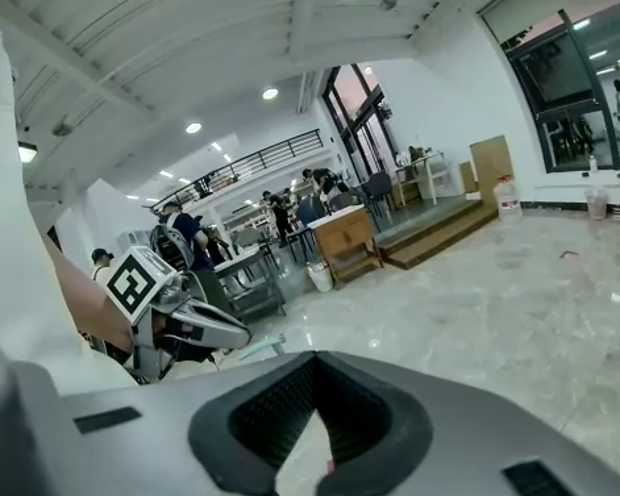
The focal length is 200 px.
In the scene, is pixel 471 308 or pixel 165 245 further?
pixel 165 245

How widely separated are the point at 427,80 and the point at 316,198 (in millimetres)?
2590

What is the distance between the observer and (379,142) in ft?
14.291

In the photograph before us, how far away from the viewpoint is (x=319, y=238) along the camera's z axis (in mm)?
2017

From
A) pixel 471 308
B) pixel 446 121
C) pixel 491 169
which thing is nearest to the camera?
pixel 471 308

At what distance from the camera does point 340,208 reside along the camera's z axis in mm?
2675

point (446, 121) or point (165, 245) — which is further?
point (446, 121)

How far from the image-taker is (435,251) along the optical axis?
187.9 cm

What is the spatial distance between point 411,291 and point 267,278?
56.24 inches

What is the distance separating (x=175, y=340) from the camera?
0.711ft

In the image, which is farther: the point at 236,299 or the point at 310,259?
the point at 310,259

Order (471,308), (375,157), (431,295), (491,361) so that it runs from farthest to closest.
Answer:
(375,157), (431,295), (471,308), (491,361)

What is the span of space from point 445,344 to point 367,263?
4.495ft

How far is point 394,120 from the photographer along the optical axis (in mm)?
3430

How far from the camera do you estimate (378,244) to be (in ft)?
7.599

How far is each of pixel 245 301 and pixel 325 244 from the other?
45.44 inches

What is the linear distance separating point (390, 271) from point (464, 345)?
1214mm

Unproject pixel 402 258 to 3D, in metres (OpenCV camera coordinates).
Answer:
(0.963, 0.109, 1.958)

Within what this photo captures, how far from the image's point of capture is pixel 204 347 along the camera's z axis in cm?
25.0

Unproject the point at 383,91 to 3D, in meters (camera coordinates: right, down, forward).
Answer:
(1.424, -3.125, 3.223)

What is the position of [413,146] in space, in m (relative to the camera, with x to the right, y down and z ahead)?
(1.952, -1.941, 3.276)

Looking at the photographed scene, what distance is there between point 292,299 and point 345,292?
29.17 inches

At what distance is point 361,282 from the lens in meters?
2.063
